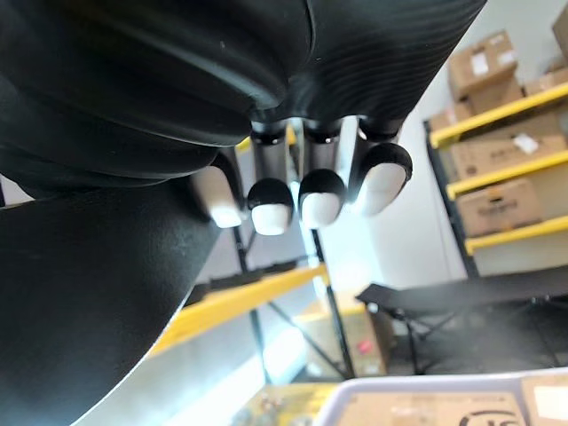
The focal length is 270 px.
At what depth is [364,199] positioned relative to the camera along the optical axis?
4.28 inches

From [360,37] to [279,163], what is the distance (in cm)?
6.0

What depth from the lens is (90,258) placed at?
8.3 centimetres

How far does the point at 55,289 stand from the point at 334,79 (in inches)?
3.89

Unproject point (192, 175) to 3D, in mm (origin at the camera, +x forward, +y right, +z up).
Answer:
(98, -31, 17)

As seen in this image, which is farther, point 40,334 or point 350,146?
point 350,146

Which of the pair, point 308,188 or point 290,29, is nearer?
point 290,29

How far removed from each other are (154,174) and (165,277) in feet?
0.162

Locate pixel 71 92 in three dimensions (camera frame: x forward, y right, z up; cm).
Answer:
(4.4, -3.4, 2.2)

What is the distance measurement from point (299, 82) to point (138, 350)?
0.100m

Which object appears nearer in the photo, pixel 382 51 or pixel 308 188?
pixel 382 51

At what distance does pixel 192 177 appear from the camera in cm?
9.8

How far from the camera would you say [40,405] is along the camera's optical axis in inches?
2.71

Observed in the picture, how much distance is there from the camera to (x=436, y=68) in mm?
75

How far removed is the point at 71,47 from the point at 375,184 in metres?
0.093

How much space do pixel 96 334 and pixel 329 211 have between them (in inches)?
3.65

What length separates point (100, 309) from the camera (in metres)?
0.082

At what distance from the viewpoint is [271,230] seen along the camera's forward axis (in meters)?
0.117

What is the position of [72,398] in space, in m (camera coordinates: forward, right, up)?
(0.074, -0.057, -0.049)

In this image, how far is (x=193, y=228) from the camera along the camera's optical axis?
0.112 metres

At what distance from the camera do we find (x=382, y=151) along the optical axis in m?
0.096
